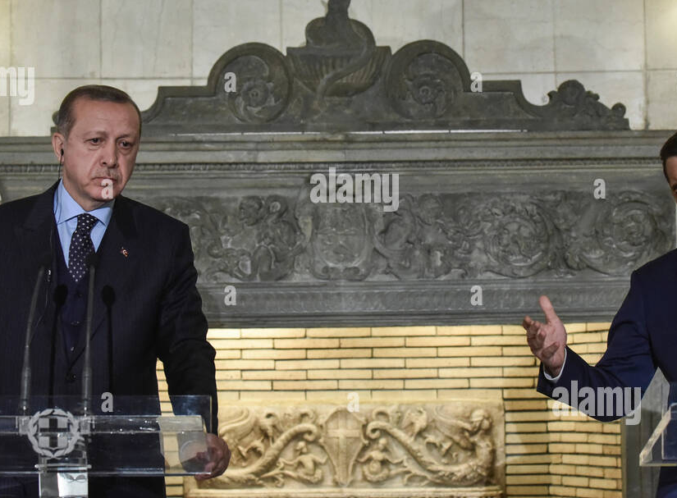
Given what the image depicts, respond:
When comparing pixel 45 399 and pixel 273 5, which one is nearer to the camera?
pixel 45 399

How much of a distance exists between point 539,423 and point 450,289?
77cm

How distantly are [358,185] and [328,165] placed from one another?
148mm

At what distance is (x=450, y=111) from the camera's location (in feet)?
17.9

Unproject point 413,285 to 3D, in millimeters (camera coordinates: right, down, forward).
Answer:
(310, 152, 5371)

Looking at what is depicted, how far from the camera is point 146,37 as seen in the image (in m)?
5.62

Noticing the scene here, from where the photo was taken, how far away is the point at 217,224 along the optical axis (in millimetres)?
5373

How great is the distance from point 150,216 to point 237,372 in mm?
2627

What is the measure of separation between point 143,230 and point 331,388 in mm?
2717

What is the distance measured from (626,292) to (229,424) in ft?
5.72

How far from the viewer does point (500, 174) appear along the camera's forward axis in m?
5.40

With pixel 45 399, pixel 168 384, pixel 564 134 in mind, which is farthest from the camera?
pixel 564 134

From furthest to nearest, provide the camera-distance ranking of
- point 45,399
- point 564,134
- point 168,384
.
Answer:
point 564,134 > point 168,384 > point 45,399

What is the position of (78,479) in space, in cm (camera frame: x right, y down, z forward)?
(-45, 40, 228)

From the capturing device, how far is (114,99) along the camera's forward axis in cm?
303

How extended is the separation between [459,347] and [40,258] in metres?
3.03

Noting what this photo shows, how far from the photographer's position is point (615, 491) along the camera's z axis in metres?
5.46

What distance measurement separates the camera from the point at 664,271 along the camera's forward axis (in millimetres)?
3051

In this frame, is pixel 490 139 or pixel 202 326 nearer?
pixel 202 326

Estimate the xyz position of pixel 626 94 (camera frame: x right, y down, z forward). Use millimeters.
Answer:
(1231, -659, 5565)

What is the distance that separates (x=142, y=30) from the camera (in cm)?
563

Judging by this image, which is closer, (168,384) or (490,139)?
(168,384)

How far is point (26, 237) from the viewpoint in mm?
2925
